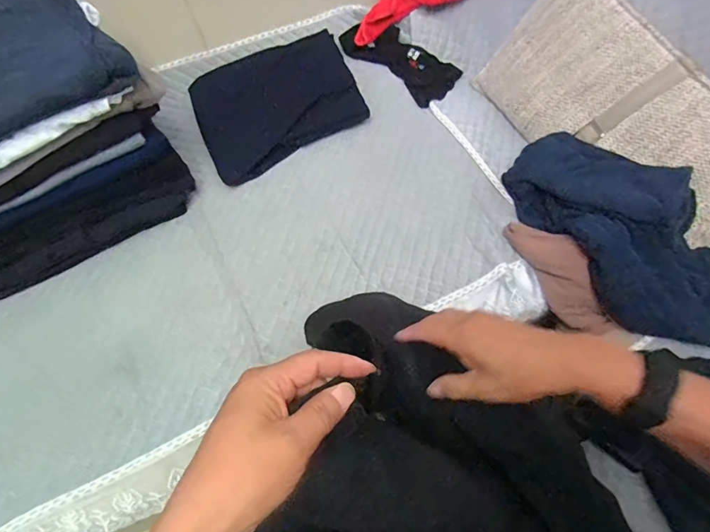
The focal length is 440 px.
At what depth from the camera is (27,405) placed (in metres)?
0.708

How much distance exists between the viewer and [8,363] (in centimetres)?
75.0

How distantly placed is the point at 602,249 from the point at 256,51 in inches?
34.70

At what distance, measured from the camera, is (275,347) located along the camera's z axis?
2.460ft

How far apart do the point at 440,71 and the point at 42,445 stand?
3.658 feet

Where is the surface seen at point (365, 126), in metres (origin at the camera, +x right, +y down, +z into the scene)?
(0.025, -0.323, 1.026)

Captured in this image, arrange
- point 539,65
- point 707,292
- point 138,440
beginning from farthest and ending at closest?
point 539,65, point 707,292, point 138,440

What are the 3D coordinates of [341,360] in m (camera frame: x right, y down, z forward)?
(-0.010, 0.069, 0.322)

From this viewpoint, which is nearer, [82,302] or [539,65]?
[82,302]

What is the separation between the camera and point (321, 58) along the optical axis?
102.8 centimetres

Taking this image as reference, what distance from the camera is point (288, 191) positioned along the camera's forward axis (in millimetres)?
923

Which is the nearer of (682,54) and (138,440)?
(138,440)

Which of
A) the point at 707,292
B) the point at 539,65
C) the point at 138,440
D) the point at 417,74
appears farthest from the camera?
the point at 417,74

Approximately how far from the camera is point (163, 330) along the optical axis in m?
0.771

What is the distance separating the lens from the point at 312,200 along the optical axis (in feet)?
2.996

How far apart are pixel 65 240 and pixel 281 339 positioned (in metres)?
0.445

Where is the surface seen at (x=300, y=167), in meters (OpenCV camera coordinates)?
(-0.117, -0.211, 0.950)

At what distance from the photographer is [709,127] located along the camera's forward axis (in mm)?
792

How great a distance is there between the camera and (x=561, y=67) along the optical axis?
922 mm

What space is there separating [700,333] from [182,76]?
1.172 metres

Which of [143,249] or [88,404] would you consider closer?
[88,404]

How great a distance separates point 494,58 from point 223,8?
686 mm

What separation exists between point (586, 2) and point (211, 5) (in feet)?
2.786
